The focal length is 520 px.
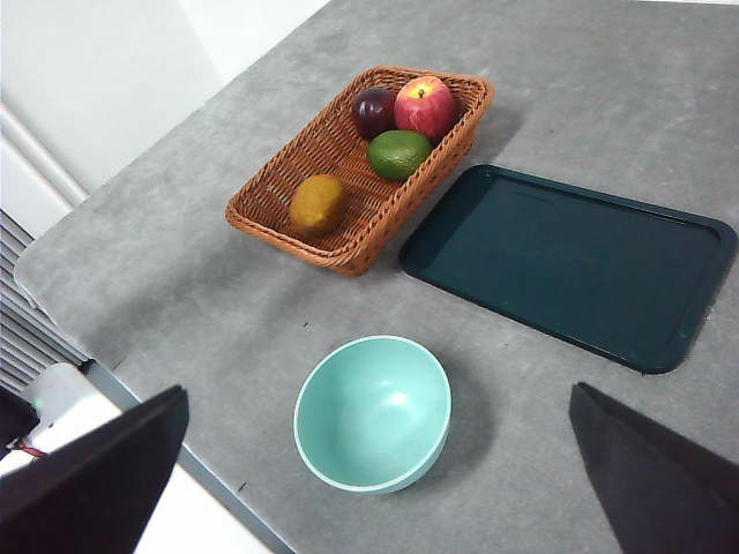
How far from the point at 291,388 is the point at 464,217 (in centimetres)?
24.4

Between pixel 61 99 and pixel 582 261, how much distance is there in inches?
52.83

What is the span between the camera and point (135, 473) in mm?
101

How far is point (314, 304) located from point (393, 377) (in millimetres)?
138

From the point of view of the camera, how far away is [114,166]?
1.461 meters

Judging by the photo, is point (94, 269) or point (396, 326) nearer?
point (396, 326)

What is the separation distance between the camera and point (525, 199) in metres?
0.531

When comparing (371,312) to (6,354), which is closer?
(371,312)

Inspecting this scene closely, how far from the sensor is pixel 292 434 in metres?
0.447

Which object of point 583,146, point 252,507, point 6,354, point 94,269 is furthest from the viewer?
point 6,354

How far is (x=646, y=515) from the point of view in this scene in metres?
0.094

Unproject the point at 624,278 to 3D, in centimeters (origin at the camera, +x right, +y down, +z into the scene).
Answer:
(20.8, 0.3, 44.3)

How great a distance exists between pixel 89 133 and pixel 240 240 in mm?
1013

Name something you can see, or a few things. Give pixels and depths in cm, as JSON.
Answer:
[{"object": "red apple", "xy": [426, 106], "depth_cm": 56.0}, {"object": "green fruit", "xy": [398, 154], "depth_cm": 55.2}, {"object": "dark tray", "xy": [568, 263], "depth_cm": 46.9}, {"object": "purple fruit", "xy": [372, 112], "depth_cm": 60.0}, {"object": "wicker basket", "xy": [268, 186], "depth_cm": 59.7}]

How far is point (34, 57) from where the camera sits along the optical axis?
1.214m

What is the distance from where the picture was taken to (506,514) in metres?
0.361

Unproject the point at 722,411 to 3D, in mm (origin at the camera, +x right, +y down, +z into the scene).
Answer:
(238, 94, 362)

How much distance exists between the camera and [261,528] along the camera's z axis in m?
0.408
